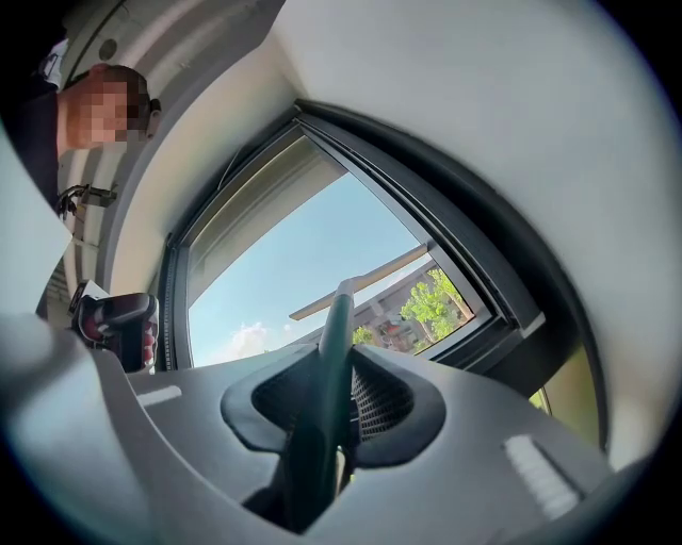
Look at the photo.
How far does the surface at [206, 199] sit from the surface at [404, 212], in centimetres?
The distance of the surface at [404, 212] from the surface at [206, 199] is about 70.3 cm.
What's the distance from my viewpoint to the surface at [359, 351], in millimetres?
The surface at [359, 351] lies at roughly 92 mm from the camera.
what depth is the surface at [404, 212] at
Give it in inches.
The distance from the camera to the surface at [404, 212] is 8.7 in.
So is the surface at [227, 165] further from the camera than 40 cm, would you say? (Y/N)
Y.
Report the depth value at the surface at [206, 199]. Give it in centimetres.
The surface at [206, 199] sits 49.6 cm from the camera.
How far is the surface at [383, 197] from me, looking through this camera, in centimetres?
The surface at [383, 197] appears at a camera distance of 26.5 cm.
